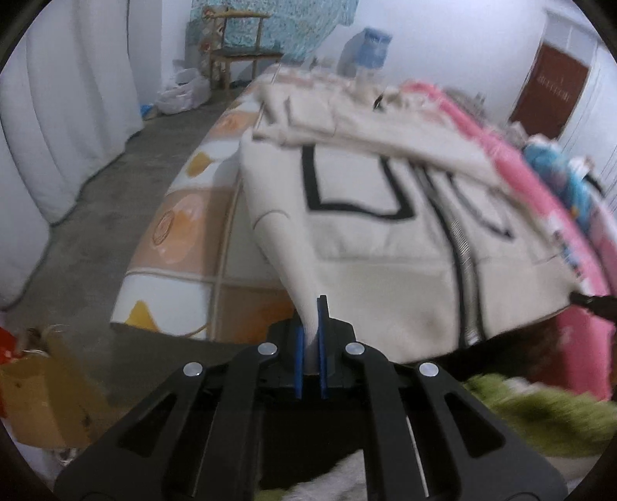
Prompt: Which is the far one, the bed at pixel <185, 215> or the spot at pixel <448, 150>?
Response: The spot at pixel <448, 150> lies farther out.

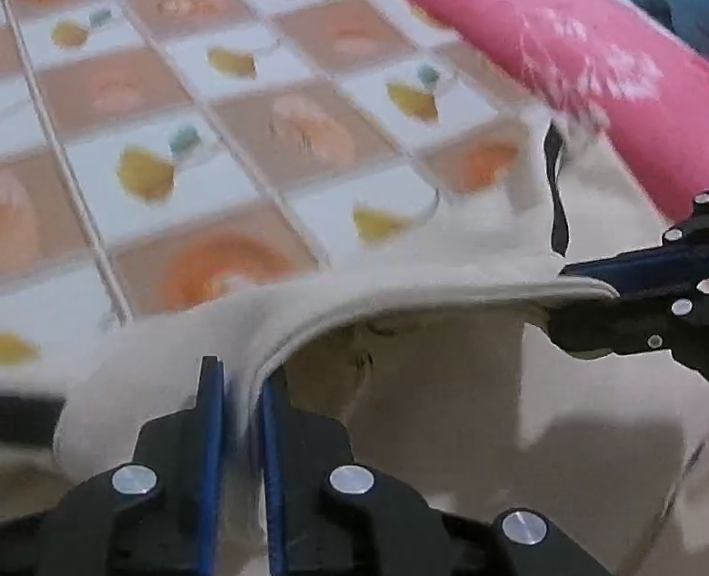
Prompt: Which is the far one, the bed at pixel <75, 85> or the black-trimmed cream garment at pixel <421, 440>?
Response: The bed lies farther out.

